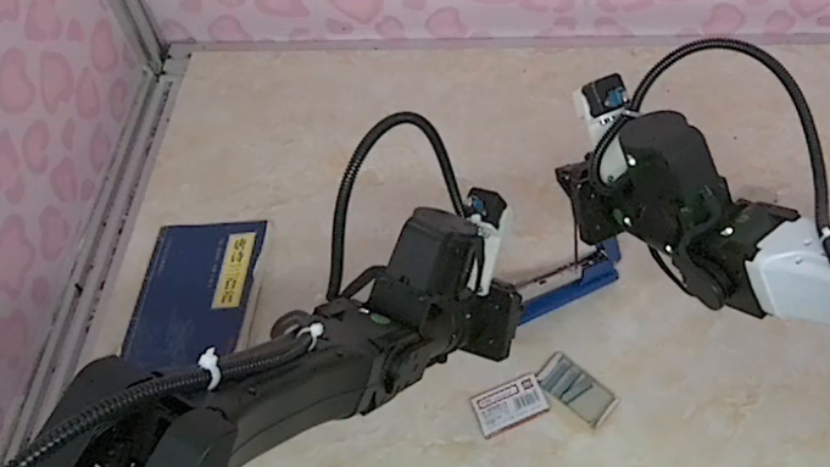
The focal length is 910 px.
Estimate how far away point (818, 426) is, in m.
0.903
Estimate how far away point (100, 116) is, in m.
1.150
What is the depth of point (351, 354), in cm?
62.2
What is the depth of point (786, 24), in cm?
125.2
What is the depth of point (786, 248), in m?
0.650
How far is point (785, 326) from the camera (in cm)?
96.7
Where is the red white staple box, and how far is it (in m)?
(500, 409), 0.899 m
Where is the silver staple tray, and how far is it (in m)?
(561, 374), 0.927 m
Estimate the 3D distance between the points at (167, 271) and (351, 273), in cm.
37.6
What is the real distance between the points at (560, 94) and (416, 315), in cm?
51.6
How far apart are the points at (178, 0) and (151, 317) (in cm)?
44.1
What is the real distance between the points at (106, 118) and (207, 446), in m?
0.829
